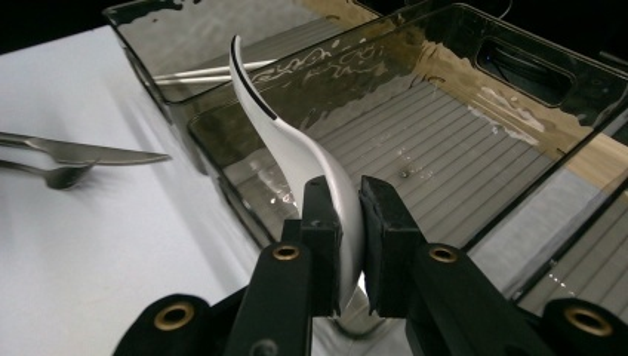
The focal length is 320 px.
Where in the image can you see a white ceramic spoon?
(296, 149)

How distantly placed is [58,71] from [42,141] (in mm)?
120

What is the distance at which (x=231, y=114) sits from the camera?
0.221 metres

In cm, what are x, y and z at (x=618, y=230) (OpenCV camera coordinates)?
(21.6, 3.7, 22.6)

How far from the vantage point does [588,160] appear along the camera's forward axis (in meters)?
0.246

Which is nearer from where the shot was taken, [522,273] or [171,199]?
[522,273]

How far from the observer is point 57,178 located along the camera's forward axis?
0.858 ft

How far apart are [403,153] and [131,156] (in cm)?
23.2

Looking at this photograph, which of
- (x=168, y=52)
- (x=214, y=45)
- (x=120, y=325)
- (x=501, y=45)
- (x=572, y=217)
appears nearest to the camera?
(x=120, y=325)

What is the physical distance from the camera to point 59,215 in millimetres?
243

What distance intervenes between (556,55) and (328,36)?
0.768ft

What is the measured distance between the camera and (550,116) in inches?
10.34

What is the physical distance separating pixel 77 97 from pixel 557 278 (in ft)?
1.452

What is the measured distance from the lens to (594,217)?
9.00 inches

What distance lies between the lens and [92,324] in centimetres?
19.5

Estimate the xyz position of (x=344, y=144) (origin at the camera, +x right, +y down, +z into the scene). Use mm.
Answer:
(27, -29, 280)

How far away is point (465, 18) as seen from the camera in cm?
28.3

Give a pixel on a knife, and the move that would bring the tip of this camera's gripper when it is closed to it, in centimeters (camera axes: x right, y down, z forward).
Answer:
(82, 152), offset (-20.9, -2.9, 16.4)

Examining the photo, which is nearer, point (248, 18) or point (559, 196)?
point (559, 196)
